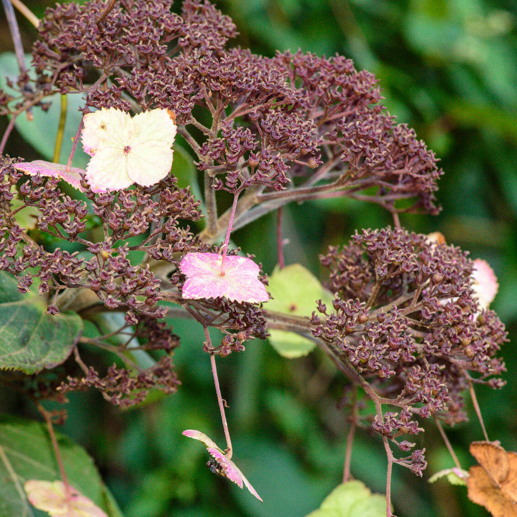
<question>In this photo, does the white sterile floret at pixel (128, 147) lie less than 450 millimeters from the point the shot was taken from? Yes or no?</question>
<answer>yes</answer>
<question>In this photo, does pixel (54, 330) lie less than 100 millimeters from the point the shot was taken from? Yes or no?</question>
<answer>no</answer>
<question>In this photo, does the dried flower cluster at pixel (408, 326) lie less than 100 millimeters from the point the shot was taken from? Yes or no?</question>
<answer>no</answer>
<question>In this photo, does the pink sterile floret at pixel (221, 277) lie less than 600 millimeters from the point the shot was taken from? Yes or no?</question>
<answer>yes</answer>
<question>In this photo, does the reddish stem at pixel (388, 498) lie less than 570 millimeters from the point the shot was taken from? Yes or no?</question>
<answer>yes</answer>
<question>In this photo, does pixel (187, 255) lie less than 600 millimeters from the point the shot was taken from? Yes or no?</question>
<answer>yes</answer>
